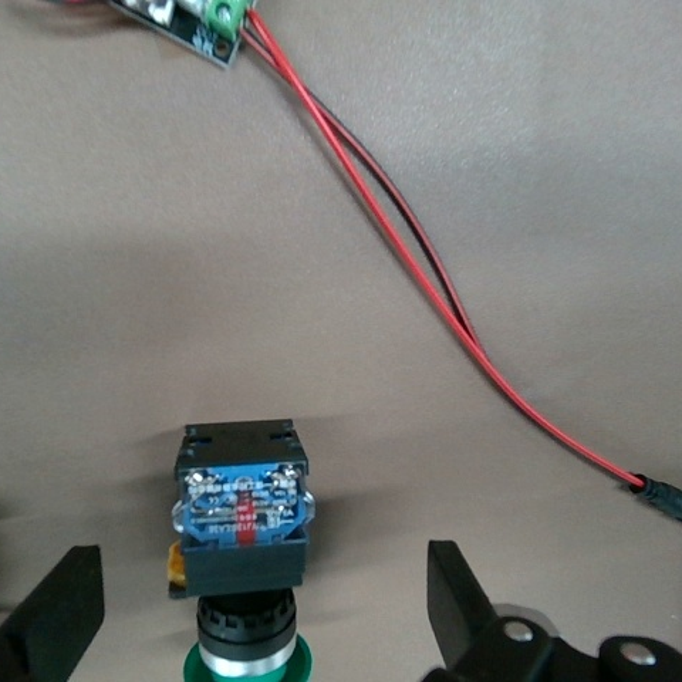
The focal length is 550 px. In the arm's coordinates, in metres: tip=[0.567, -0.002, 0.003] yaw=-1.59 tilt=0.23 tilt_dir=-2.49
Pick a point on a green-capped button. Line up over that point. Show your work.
Green-capped button: at (243, 519)
Going straight down, the gripper lands at: (268, 555)
Offset right in the picture ≈ -0.006 m
Offset up in the picture ≈ 0.022 m
Picture right, in the arm's axes = (cos(yaw), sin(yaw)) = (cos(-1.59), sin(-1.59)) = (-0.019, -1.000)
Picture up, in the arm's axes = (-sin(yaw), cos(yaw)) = (1.000, -0.019)
Move = offset right · picture right + offset up · picture up = -0.006 · (-0.019, -1.000) + 0.022 · (1.000, -0.019) = (0.022, 0.006) m
Goal = tip + move = (0.567, -0.002) + (0.022, 0.006) = (0.589, 0.004) m
Distance to move = √(0.022² + 0.006²) = 0.023 m
Already lined up (within 0.02 m)? 0.023 ≥ 0.02, so no
